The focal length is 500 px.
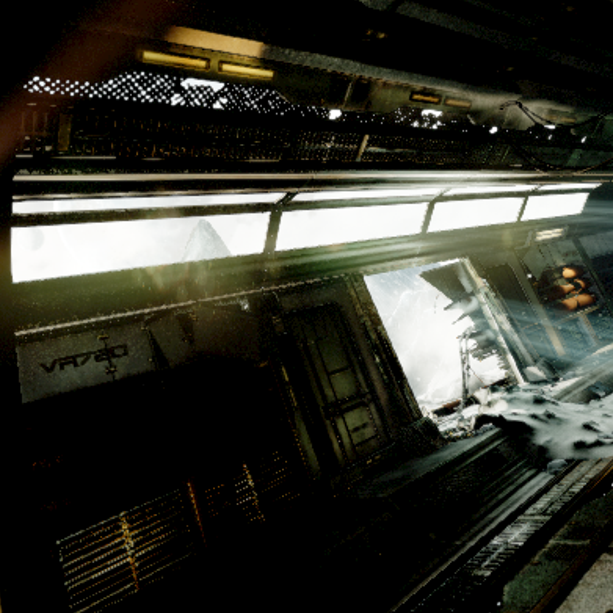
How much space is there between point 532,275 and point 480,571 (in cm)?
871

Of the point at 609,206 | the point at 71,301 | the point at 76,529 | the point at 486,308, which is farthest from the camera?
the point at 609,206

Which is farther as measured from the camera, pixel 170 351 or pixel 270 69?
pixel 170 351

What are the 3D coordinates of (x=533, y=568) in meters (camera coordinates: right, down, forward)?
(1.68, 1.96, 4.45)

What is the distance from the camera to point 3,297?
137 inches

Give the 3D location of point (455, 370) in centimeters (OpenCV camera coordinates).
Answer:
(598, 248, 2271)

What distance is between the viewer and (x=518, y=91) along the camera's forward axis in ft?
24.7

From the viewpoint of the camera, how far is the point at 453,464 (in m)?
6.79

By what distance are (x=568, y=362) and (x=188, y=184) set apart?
9.51m

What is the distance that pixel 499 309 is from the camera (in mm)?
10412

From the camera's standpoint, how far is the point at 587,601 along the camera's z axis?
3.91 m

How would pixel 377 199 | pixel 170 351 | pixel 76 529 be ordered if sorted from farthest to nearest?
pixel 377 199 > pixel 170 351 > pixel 76 529

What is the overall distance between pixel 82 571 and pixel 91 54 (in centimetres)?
456

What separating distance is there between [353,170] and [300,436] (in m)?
3.40

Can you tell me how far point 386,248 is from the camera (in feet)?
28.2

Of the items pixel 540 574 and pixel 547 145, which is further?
pixel 547 145

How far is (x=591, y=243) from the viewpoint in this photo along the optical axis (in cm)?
1502

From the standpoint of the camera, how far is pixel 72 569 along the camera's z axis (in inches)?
180

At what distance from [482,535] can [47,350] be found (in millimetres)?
4667

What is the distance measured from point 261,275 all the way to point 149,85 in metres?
3.33

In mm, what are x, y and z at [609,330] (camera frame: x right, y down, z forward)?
(7144, 418, 13585)

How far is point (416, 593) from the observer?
4.60 metres

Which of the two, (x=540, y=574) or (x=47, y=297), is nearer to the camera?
(x=540, y=574)
